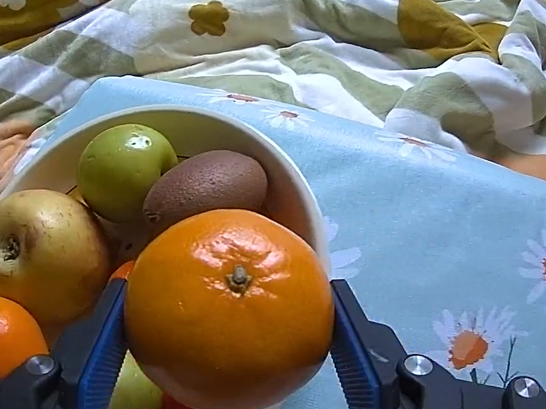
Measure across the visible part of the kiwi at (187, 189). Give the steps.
Physical span: about 5.8 cm
Endpoints: (145, 199), (265, 173)
Span in the image = sqrt((265 - 145)^2 + (199 - 173)^2) = 123 px
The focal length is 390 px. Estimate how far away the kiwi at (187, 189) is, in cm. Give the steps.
Distance from the camera = focal length * physical span / span in the image = 390 * 5.8 / 123 = 18.4 cm
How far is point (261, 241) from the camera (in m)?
0.098
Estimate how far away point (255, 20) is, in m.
0.569
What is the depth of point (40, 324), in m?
0.167
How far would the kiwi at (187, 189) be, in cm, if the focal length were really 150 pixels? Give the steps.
Distance from the camera = focal length * physical span / span in the image = 150 * 5.8 / 123 = 7.1 cm
